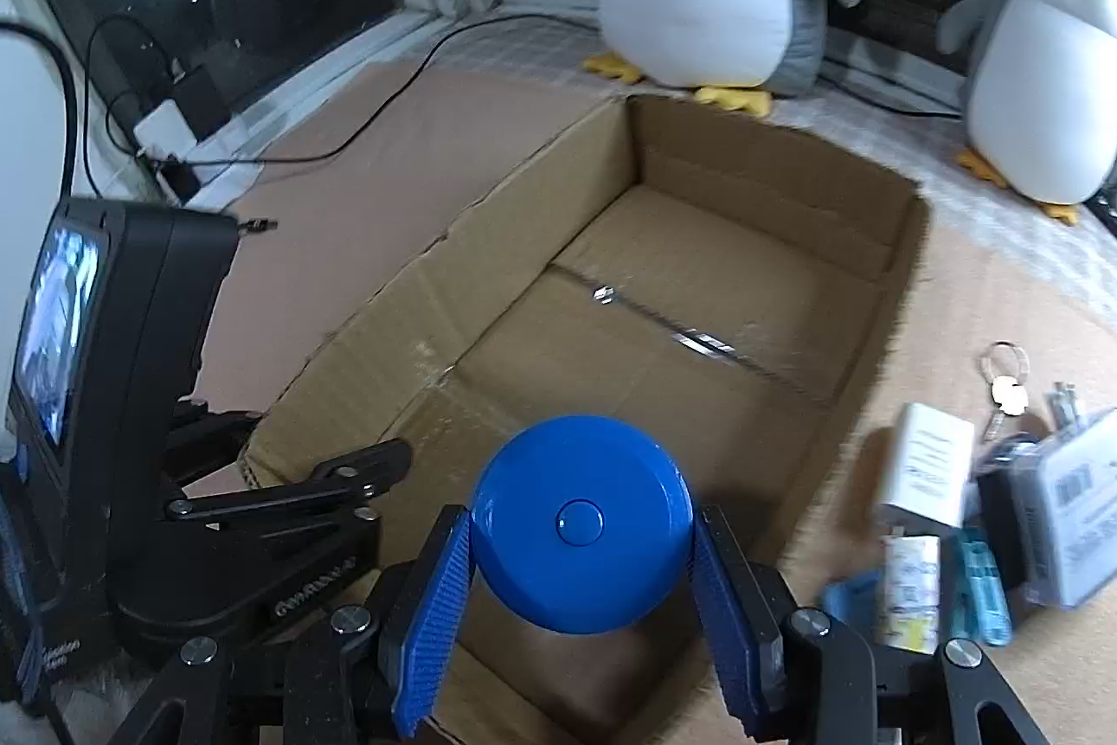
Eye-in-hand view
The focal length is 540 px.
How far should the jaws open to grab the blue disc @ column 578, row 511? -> 4.7 centimetres.
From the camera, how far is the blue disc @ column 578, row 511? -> 11.0 centimetres.
